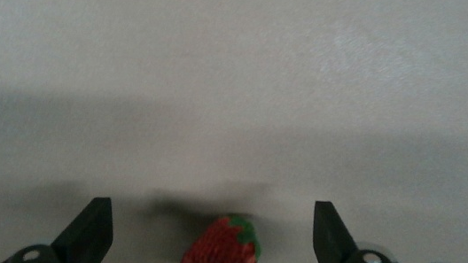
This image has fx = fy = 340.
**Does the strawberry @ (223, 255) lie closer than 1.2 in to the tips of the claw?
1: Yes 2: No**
1

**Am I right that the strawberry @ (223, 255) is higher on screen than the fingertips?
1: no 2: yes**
1

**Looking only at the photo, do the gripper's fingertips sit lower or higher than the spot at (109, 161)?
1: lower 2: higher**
1

